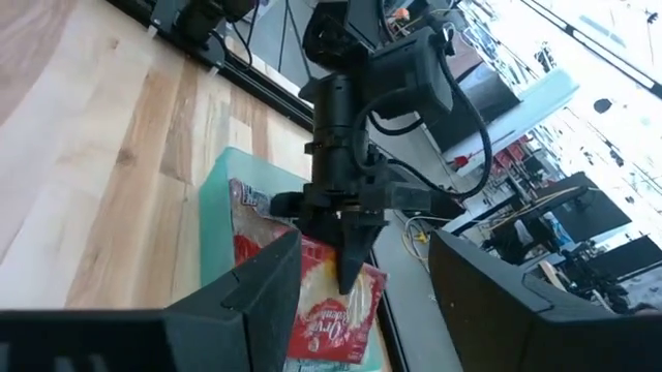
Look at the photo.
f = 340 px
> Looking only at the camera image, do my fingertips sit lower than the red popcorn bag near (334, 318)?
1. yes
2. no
2
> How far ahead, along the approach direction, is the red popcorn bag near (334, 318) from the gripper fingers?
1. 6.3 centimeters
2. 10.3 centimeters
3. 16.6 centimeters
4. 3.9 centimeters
3
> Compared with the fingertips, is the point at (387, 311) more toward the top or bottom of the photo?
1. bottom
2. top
1
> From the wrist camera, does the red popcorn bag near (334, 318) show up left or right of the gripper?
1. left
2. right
1
